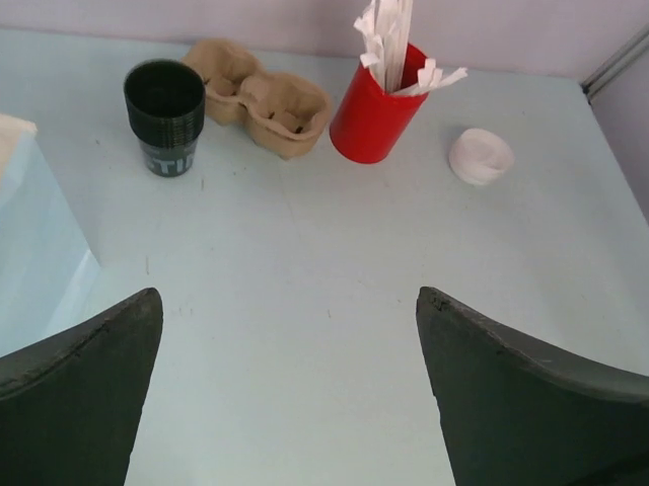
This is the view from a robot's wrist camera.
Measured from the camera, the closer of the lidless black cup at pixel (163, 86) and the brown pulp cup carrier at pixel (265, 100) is the lidless black cup.
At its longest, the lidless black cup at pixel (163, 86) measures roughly 145mm.
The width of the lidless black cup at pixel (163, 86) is 86mm.
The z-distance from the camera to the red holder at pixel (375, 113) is 593mm.
